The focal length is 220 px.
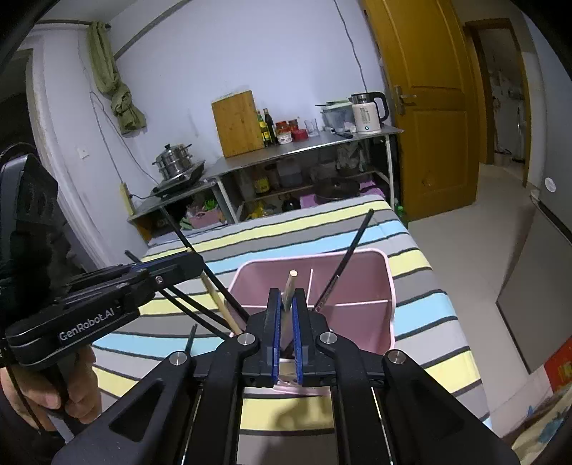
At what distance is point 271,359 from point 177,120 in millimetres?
1780

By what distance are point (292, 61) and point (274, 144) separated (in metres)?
0.64

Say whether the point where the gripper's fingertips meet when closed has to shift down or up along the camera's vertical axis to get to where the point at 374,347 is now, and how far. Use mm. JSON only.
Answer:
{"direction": "down", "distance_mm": 73}

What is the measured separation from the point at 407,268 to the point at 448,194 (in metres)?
1.53

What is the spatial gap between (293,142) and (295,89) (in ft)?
1.37

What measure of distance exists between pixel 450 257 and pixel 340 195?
0.83 metres

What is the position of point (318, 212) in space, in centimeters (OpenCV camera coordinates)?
(8.7, -7.0, 55.4)

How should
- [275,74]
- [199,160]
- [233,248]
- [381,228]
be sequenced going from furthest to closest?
[199,160] > [275,74] > [233,248] > [381,228]

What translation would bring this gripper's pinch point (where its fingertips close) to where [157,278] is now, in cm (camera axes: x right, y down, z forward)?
(-7.9, -1.2, -1.1)

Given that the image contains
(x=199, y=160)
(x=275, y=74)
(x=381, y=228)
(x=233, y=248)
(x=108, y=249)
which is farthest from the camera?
(x=199, y=160)

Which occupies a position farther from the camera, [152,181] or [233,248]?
[152,181]

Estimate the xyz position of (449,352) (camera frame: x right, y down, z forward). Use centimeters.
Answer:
(20.4, 13.9, 18.7)

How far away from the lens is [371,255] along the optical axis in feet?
0.64

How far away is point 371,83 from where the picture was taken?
1214 mm

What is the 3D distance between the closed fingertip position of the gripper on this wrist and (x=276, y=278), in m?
0.11

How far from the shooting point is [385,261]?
0.18m

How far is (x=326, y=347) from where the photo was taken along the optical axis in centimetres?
7.5

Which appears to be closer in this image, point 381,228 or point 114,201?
point 381,228

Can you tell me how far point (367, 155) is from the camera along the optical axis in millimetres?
1401

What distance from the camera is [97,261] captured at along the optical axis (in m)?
1.06

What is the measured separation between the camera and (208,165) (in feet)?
5.10

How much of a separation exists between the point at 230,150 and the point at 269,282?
4.756 ft

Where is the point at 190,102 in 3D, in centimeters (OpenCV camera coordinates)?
(-69.5, -101.1, 127.8)

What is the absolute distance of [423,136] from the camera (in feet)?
3.60

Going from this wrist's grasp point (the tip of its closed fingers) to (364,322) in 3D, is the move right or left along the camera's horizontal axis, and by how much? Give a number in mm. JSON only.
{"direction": "right", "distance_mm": 72}

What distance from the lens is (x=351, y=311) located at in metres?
0.18

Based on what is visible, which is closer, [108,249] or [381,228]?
[381,228]
